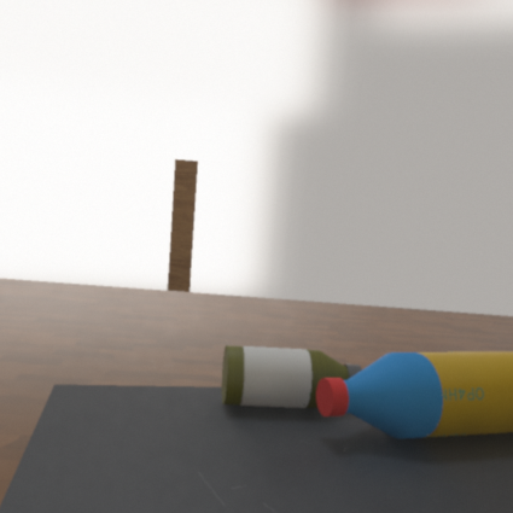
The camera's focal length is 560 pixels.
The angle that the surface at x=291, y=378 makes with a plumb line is 16 deg.
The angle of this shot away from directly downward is 86 deg.
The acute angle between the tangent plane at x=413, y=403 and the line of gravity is 6 deg.
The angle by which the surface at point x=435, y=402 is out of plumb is 9 deg.
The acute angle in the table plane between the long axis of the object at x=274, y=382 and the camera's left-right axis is 7 deg.
